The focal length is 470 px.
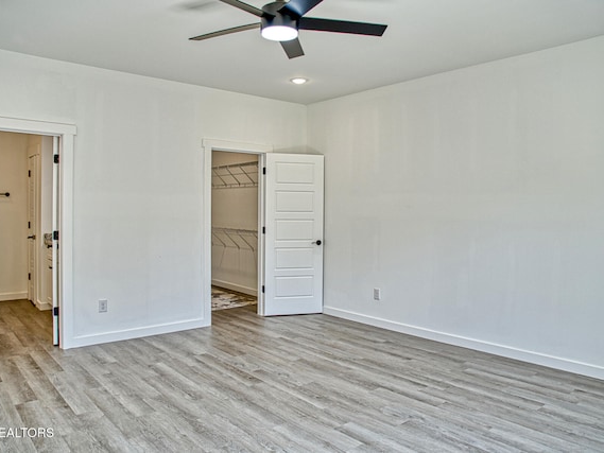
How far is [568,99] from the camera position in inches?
155

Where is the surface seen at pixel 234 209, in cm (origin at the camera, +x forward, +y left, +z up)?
(762, 110, 27)

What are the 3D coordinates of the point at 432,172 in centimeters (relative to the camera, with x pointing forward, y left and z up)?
(489, -135, 56)

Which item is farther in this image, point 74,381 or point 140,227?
point 140,227

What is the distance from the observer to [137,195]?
16.0 feet

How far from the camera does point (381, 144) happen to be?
17.7 ft

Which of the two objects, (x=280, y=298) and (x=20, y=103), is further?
(x=280, y=298)

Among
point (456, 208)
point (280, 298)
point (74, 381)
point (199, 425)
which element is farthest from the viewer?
point (280, 298)

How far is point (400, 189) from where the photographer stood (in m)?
5.20

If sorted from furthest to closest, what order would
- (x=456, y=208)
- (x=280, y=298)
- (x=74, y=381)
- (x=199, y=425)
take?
(x=280, y=298) > (x=456, y=208) > (x=74, y=381) > (x=199, y=425)

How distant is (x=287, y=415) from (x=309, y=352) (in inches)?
53.8

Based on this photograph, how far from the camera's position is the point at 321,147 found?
20.2 ft

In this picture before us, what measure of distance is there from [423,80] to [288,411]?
140 inches

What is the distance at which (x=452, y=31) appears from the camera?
3.62 metres

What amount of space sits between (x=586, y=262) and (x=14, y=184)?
706cm

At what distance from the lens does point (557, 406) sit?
323 centimetres

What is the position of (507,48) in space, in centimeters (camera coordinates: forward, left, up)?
(401, -174, 151)

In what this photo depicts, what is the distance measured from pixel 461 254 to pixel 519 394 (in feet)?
5.04

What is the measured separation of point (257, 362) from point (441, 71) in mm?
3312

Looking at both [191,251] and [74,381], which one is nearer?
[74,381]

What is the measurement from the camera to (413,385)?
361cm

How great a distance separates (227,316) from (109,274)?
1632 mm

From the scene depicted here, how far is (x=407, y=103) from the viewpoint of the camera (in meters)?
5.11
